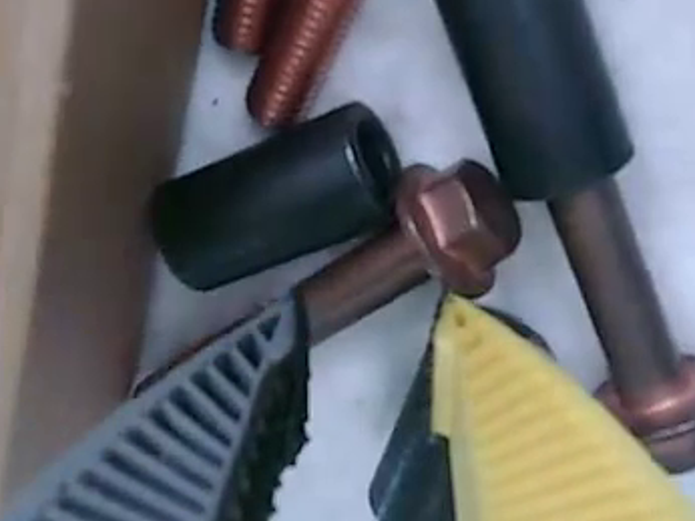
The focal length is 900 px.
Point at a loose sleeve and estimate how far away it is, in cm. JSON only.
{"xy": [272, 198], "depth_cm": 13.6}
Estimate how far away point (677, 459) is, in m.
0.14
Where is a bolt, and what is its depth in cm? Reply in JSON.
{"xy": [450, 228], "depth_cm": 12.8}
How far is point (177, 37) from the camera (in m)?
0.14
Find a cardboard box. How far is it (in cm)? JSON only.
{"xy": [91, 33], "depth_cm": 11.1}
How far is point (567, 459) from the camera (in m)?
0.10
